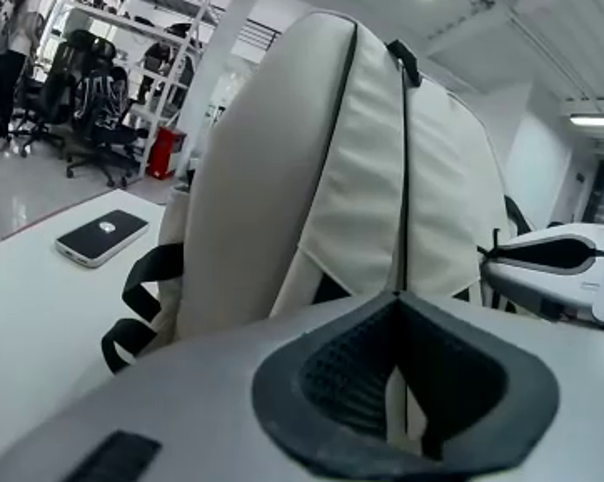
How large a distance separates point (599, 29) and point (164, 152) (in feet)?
14.01

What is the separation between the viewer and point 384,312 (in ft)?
0.33

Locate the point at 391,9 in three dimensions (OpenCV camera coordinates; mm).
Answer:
(874, -2771, 2078)

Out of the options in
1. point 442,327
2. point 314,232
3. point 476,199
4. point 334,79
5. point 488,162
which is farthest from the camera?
point 488,162

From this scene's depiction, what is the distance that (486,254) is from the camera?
0.19m

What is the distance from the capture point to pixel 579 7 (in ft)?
1.88

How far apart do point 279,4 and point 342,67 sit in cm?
449.5

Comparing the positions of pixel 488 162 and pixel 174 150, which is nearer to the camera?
pixel 488 162

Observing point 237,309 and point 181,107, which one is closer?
point 237,309

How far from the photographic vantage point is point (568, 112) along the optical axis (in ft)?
6.00

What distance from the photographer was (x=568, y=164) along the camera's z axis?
2.30 m

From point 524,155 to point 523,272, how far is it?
3.53 meters

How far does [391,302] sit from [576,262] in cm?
18.6

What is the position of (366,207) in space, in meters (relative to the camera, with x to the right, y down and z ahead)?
(0.041, -0.021, 0.160)

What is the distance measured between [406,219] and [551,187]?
4.21m

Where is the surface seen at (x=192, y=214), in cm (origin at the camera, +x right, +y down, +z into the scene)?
(-7.4, -1.6, 17.6)

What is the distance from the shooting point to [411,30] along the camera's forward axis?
92.46 inches

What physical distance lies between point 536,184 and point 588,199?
1.97 m

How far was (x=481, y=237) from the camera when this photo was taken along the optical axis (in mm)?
191

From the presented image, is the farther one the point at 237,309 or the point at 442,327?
the point at 237,309

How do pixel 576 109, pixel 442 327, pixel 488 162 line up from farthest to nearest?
1. pixel 576 109
2. pixel 488 162
3. pixel 442 327

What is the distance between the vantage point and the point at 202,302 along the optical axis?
0.18 meters

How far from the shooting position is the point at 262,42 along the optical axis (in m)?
3.67
